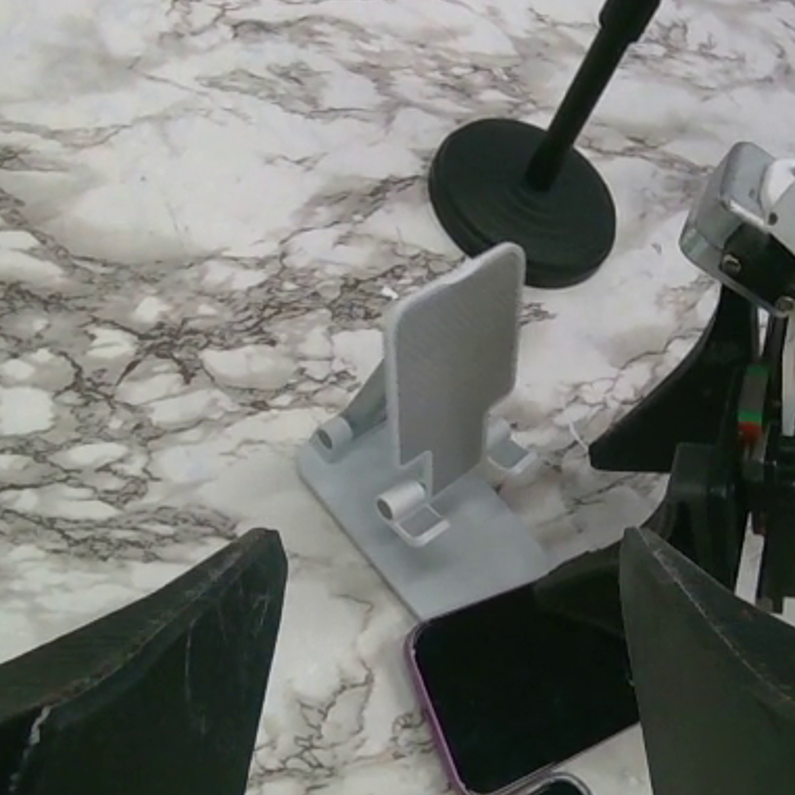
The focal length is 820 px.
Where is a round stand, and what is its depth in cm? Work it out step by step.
Position in the image: (562, 224)
Edges: (434, 158), (613, 244)
Span in pixels = sqrt((613 - 434)**2 + (244 - 158)**2) = 199 px
True span ~ 11.0 cm
Depth = focal length * true span / span in pixels = 820 * 11.0 / 199 = 45.3 cm
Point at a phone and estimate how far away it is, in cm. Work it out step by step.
Position in the image: (526, 685)
Edges: (497, 598), (555, 765)
Span in pixels = sqrt((555 - 497)**2 + (765 - 598)**2) = 177 px
True span ~ 6.9 cm
Depth = focal length * true span / span in pixels = 820 * 6.9 / 177 = 32.0 cm
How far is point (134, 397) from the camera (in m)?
0.332
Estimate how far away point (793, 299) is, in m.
0.236
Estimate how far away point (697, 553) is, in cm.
25.3
